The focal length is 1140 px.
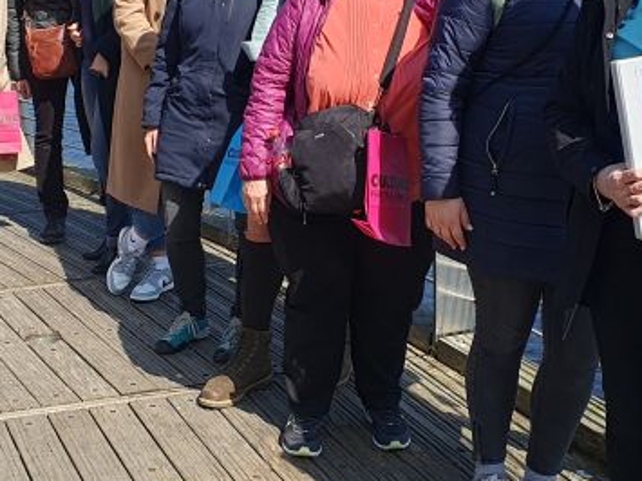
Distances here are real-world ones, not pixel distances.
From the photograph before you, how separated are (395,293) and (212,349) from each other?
3.94 feet

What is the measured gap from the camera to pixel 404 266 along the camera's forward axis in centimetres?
334

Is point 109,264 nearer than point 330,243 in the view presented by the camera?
No

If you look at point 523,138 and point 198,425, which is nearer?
point 523,138

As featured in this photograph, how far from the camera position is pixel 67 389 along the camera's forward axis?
395 centimetres

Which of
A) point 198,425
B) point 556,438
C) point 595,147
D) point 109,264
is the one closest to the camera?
point 595,147

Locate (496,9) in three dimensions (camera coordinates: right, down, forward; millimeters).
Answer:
(414, -548, 2703)

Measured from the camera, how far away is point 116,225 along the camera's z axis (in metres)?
5.21

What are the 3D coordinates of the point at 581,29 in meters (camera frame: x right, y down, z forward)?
(0.53, -0.43, 2.35)

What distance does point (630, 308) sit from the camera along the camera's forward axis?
7.74ft

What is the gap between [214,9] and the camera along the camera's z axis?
3814 millimetres

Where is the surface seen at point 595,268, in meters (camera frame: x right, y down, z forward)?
(0.57, 0.06, 2.42)

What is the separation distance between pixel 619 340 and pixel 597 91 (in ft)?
1.69

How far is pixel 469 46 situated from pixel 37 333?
8.12 feet

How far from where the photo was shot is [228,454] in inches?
137

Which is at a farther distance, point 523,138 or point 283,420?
point 283,420

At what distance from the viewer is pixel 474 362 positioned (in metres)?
3.07

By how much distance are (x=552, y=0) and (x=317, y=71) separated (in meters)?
0.74

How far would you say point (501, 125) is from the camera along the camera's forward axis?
2715mm

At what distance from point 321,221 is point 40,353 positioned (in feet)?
5.07

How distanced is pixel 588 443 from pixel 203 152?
5.17 feet

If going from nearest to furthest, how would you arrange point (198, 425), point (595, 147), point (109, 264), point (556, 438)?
point (595, 147) → point (556, 438) → point (198, 425) → point (109, 264)

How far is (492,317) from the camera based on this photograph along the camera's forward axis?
2.94 m
